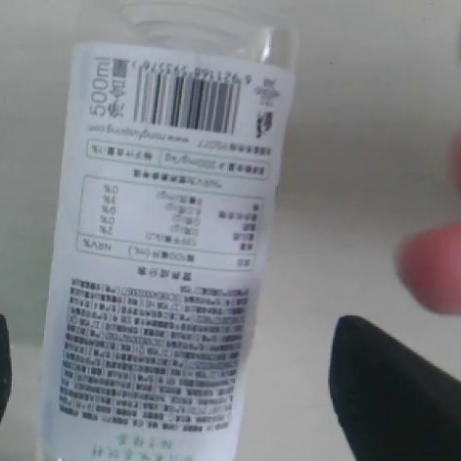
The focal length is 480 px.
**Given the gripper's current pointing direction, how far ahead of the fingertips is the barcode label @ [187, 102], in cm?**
1.8 centimeters.

